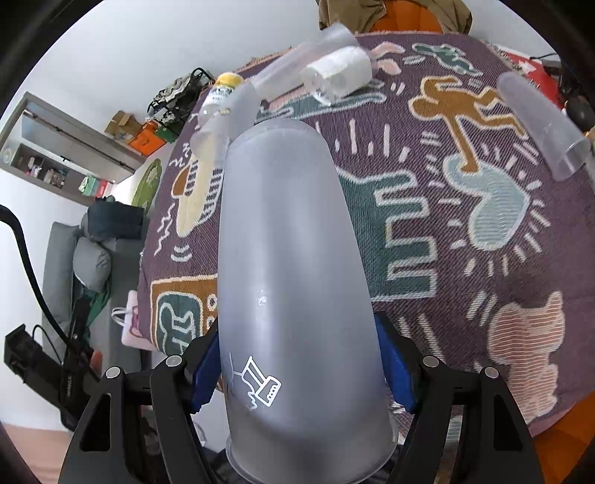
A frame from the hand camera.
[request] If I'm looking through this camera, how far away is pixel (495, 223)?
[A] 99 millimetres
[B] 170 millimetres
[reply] B
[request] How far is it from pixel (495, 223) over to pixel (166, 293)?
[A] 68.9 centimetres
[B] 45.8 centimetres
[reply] B
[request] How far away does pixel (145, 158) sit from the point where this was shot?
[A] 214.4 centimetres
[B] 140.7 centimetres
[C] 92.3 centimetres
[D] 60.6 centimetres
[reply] A
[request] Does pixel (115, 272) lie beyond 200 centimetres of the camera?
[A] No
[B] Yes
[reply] A
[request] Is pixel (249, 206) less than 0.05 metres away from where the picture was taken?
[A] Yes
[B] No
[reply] B
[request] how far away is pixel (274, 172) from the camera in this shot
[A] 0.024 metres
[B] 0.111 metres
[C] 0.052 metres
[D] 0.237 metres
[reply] B
